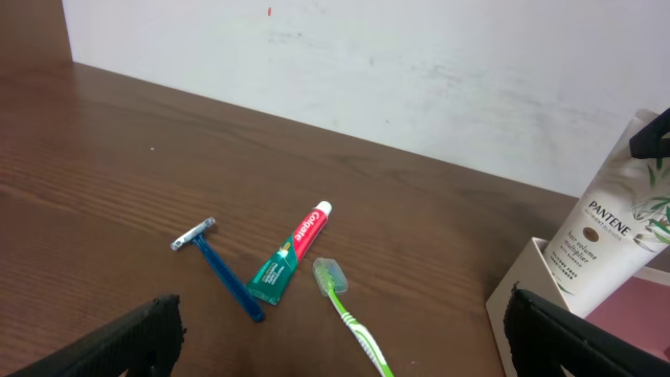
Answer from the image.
[request] Reading the objects left to right like words in a sentence, does the green toothbrush at pixel [361, 334] come after or before the blue razor at pixel [219, 269]?
[reply] After
[request] A person faces the camera. To push the blue razor at pixel [219, 269] toward the green toothbrush at pixel [361, 334], which way should they slide it, their left or right?
[reply] Left
[request] Pushing a blind up over this picture from the bottom, which disappears first: the red-and-green toothpaste tube at pixel [291, 254] or the green toothbrush at pixel [361, 334]?
[reply] The green toothbrush
